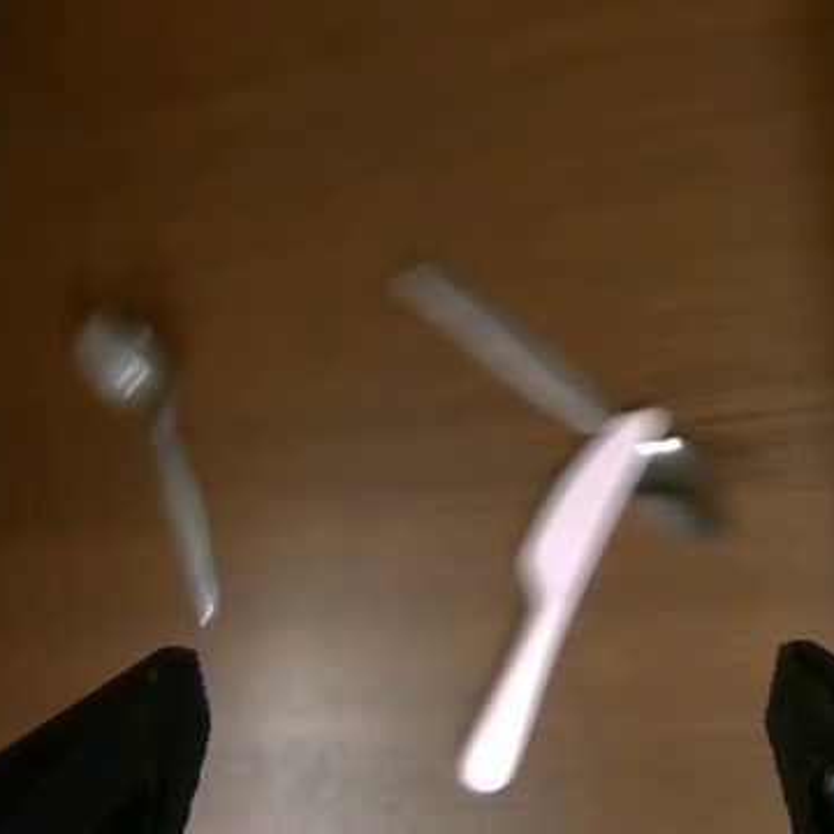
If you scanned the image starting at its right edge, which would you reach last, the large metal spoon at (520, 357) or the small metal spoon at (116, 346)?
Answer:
the small metal spoon
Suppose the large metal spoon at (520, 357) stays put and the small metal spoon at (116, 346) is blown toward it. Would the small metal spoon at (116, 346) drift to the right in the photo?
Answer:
yes
